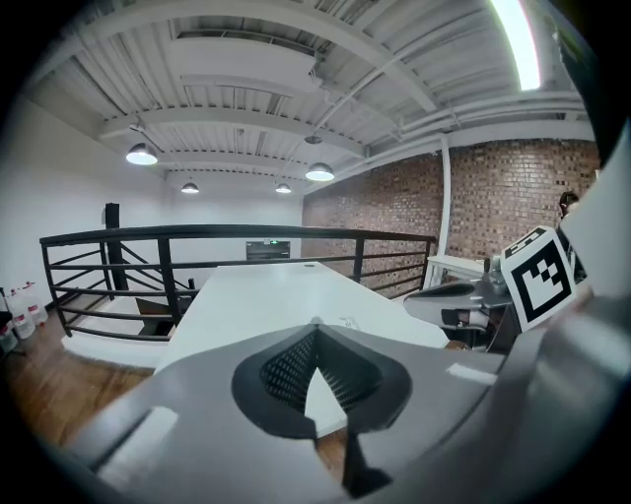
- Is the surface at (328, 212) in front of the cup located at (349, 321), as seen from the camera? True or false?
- false
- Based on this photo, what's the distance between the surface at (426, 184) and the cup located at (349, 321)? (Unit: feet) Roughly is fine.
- 9ft
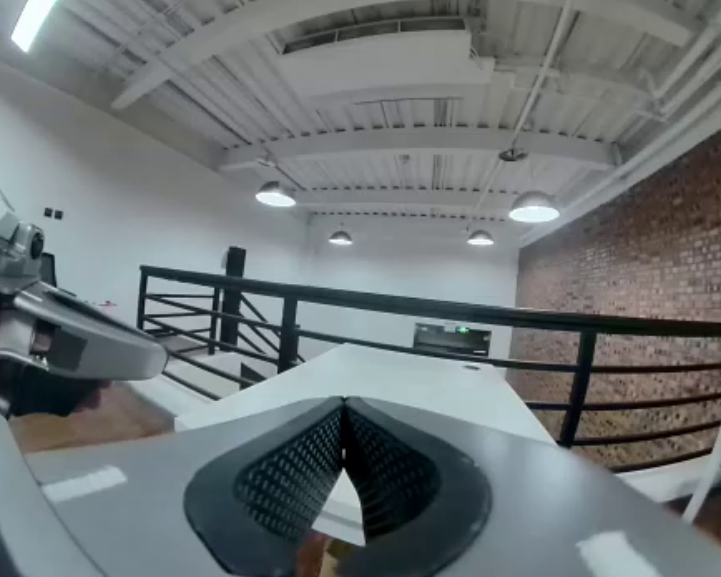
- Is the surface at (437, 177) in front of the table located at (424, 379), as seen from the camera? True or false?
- false
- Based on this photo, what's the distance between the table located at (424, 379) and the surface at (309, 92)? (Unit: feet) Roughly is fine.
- 8ft
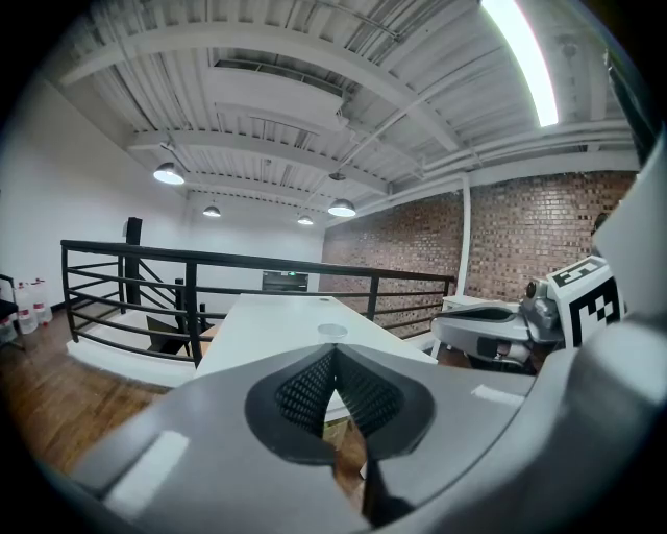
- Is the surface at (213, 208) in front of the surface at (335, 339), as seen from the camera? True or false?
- false
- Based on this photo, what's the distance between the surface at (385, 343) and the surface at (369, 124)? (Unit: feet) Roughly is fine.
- 9ft
